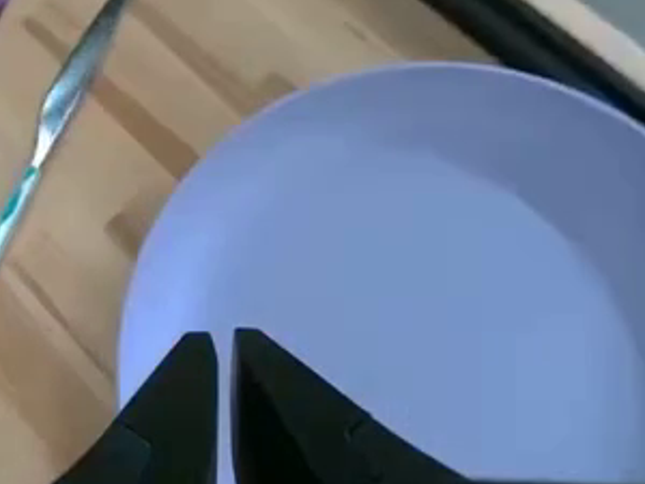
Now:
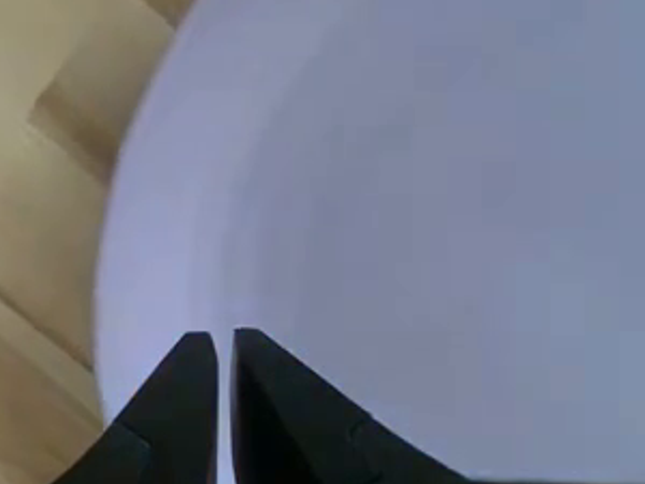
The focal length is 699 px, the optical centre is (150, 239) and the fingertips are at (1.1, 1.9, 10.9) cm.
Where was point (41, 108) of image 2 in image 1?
[111, 224]
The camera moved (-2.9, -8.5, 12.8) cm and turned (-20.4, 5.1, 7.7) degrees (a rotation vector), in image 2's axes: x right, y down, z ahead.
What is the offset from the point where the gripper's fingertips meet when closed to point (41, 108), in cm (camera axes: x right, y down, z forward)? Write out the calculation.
Same point in image 1: (111, 224)
Lens distortion: small
With the camera's turn undone = (111, 224) rotated by (20.4, -5.1, -7.7) degrees = (23, -28)
Disparity in y = -28 - 108 = -136 px
Pixels from centre = -28 - 239 = -267 px
Depth = (focal length · move down - pixels from centre · move ahead) / disparity = (699 · (-8.5) - (-267) · 12.8) / (-136) = (-5941.5 - (-3417.6)) / (-136) = -2523.9 / (-136) = 18.6 cm
Right of the camera = (x - centre x) · depth / focal length = (41 - 150) · 18.6 / 699 = -2.9 cm
Down from the camera = (y - centre y) · depth / focal length = (108 - 239) · 18.6 / 699 = -3.5 cm
Offset = (right, down, depth) - fingertips = (-2.9, -3.5, 18.6) - (1.1, 1.9, 10.9) = (-4.0, -5.4, 7.7) cm
If I closed now, would that point be between the fingertips? no
